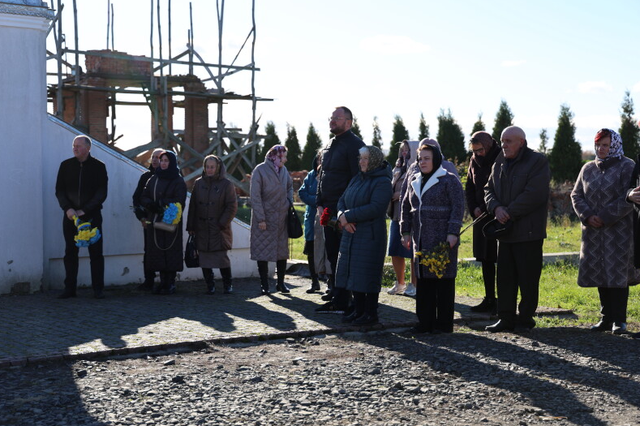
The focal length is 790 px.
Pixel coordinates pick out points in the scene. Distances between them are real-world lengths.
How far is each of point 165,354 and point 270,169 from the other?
3.94 m

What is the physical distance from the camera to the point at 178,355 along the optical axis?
20.7 ft

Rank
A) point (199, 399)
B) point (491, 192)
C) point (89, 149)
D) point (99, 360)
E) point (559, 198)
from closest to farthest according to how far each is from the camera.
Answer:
point (199, 399), point (99, 360), point (491, 192), point (89, 149), point (559, 198)

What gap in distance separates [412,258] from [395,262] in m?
0.90

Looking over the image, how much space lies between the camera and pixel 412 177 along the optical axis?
26.6 feet

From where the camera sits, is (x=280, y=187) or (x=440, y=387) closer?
(x=440, y=387)

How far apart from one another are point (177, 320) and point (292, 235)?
236 centimetres

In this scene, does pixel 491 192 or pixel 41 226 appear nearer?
pixel 491 192

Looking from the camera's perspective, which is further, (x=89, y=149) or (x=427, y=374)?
(x=89, y=149)

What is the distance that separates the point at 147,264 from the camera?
10247 millimetres

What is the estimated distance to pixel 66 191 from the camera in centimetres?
952

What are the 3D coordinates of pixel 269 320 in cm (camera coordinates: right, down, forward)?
(-50, 107, 785)

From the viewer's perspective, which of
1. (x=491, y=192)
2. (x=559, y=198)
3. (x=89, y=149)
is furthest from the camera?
(x=559, y=198)

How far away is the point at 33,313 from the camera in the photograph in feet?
27.3

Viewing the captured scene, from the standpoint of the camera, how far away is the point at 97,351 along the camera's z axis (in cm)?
620

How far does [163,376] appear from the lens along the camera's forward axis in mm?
5533

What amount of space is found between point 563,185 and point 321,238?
18.3m

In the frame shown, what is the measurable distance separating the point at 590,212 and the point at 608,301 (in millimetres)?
891

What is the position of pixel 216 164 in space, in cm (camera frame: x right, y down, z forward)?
(-132, -62, 1008)

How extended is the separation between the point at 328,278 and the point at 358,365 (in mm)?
3866

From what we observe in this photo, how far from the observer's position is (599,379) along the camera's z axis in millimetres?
5503

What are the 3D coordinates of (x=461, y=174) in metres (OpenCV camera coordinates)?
(4.01, -1.10, 22.37)

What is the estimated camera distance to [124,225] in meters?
10.9
